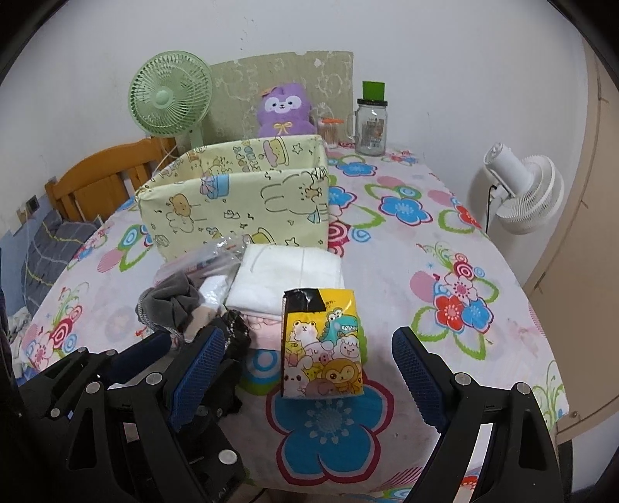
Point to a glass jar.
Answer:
[372, 123]

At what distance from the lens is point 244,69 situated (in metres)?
0.48

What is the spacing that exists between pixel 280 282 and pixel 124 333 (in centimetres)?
17.4

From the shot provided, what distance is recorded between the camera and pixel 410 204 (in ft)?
1.10

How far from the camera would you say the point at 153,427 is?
4.5 cm

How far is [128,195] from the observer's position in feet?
2.42

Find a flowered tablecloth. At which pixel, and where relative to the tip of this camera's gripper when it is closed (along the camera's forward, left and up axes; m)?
(445, 239), offset (0.138, -0.176, 0.070)

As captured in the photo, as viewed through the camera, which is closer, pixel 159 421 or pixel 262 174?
pixel 159 421

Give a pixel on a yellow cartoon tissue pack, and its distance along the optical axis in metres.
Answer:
[323,349], 0.141 metres

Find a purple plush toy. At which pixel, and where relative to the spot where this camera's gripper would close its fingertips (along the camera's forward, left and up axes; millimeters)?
[284,113], offset (353, 55, 398)

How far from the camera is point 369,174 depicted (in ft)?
1.38

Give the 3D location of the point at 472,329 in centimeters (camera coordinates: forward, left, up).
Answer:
(17.2, -14.8, -5.7)

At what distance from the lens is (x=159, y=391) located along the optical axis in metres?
0.06

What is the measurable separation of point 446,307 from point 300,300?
140 mm

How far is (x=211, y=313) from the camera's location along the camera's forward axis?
0.18 m

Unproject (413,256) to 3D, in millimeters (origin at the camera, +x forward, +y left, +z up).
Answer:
(245, -117, 10)

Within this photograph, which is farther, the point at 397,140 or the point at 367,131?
the point at 397,140

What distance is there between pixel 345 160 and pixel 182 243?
0.40 meters

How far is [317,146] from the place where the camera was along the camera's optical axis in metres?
0.26

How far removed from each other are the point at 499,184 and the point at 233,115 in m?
0.81

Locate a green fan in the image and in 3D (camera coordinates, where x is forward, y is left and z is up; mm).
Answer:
[171, 100], at (351, 288, 347)

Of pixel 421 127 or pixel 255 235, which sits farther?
pixel 421 127

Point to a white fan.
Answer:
(523, 194)
